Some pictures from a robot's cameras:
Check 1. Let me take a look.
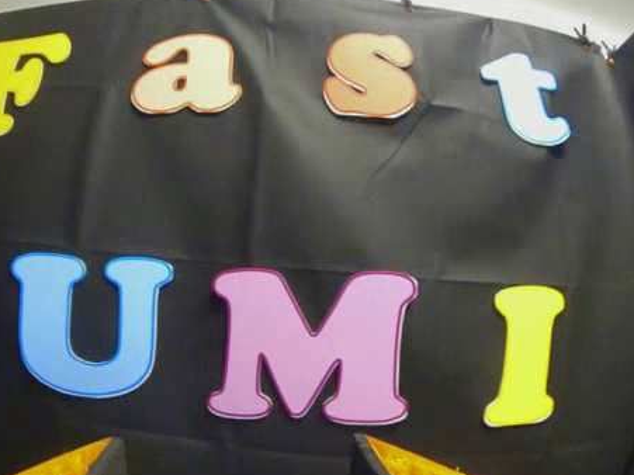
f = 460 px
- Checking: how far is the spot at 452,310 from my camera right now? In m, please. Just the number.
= 0.733
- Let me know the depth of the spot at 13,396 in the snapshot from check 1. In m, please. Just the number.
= 0.633
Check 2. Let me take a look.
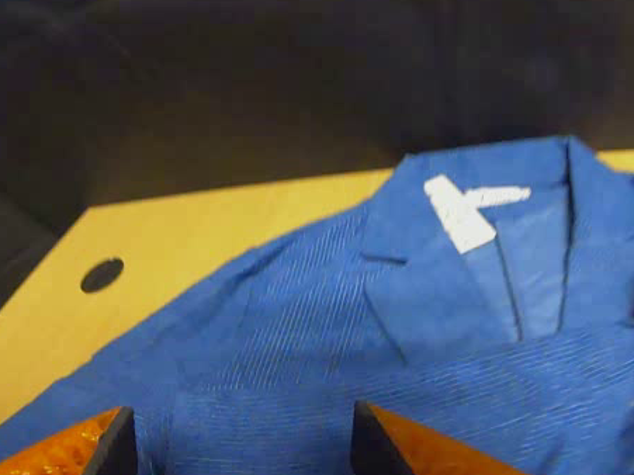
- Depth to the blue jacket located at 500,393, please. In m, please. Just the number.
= 0.190
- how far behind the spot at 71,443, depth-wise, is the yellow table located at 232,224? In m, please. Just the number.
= 0.297
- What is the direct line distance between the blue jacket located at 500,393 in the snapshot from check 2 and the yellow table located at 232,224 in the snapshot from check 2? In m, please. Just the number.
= 0.285
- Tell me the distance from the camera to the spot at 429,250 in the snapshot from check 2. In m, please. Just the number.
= 0.300
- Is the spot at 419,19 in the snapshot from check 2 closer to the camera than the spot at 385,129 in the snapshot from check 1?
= Yes.
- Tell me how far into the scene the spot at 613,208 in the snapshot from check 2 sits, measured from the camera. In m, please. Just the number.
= 0.257
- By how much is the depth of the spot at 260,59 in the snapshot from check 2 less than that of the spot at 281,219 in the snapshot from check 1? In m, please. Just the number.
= 0.433
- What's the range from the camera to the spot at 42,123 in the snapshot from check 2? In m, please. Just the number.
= 0.376
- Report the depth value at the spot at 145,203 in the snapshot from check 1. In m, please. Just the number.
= 0.733
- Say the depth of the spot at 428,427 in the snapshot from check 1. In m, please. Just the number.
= 0.694
